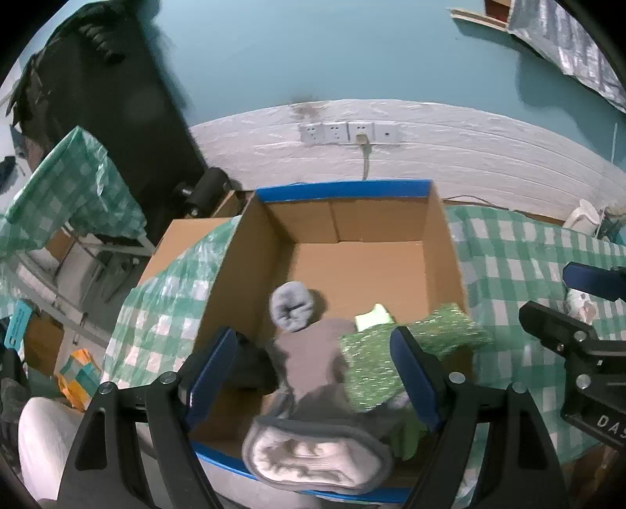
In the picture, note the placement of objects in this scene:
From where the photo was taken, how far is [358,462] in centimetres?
11.2

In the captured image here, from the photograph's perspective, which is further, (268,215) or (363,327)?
(268,215)

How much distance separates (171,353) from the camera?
313mm

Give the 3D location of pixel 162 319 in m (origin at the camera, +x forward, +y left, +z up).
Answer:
(0.343, 0.252, -0.094)

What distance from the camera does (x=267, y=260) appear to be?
32.9 centimetres

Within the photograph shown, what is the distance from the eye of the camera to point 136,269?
99.2cm

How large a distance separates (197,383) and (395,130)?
802 mm

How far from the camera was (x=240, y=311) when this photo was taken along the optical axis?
0.860ft

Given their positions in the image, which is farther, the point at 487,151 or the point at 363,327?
the point at 487,151

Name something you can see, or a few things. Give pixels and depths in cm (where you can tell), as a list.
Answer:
- open cardboard box (360, 270): 32.2 cm
- rolled pale grey sock (291, 307): 26.6 cm
- sparkly green cloth (375, 368)
- grey-brown cloth (313, 364)

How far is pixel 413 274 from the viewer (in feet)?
0.983

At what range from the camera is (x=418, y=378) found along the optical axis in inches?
2.97

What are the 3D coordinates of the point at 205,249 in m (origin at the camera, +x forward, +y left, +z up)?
(0.392, 0.184, 0.026)

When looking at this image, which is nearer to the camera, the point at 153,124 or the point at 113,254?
the point at 153,124

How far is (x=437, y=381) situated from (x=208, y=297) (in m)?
0.202

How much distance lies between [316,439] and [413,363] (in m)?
0.076

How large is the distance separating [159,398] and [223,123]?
3.183 feet

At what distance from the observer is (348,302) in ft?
0.986
